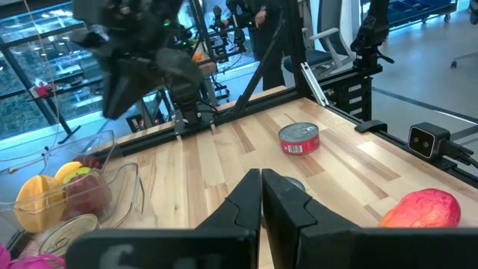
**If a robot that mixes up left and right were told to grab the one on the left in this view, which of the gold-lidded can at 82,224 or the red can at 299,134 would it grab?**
the red can

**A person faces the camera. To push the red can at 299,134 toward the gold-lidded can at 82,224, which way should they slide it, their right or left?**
right

